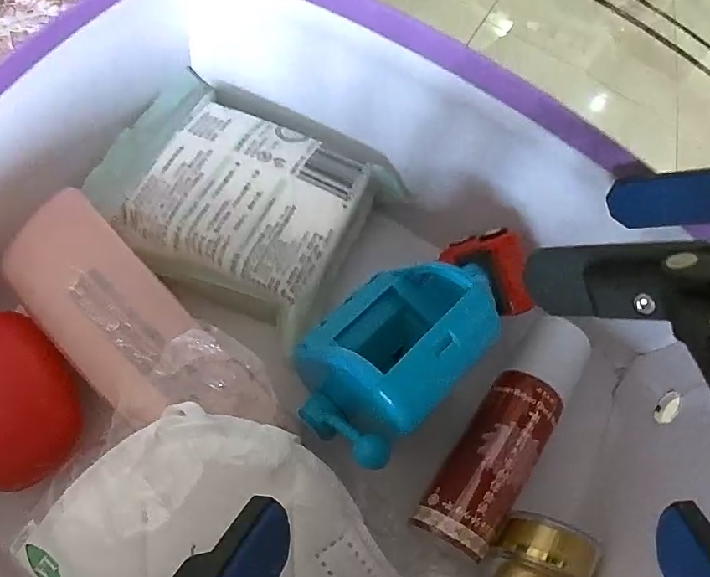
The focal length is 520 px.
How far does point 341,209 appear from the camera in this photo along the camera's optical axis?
215mm

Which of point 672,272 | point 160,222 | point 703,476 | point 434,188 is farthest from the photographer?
point 434,188

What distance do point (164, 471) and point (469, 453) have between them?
0.393 feet

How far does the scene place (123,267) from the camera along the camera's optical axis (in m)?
0.182

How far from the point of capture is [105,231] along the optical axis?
0.604ft

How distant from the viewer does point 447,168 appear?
22.2cm

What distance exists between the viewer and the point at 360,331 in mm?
189

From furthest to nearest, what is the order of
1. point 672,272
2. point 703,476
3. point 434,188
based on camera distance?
point 434,188
point 703,476
point 672,272

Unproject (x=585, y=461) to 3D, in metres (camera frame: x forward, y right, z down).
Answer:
(0.222, 0.110, 0.083)

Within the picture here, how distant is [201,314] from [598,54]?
6.212ft

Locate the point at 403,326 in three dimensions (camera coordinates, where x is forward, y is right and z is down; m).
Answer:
(0.197, 0.019, 0.014)

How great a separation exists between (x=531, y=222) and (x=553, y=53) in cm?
162.5

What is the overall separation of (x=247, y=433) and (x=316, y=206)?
9.7 centimetres

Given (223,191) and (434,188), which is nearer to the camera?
(223,191)

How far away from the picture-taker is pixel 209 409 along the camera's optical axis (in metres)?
0.170

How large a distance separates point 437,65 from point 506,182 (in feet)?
0.197

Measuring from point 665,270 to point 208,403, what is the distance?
145 mm

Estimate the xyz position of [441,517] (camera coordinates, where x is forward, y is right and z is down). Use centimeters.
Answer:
(18.5, 3.2, 8.9)

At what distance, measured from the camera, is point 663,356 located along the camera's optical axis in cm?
22.6

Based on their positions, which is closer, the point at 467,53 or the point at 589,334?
the point at 467,53

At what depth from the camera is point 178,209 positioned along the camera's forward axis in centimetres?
20.5

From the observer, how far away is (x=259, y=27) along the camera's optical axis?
0.689 ft
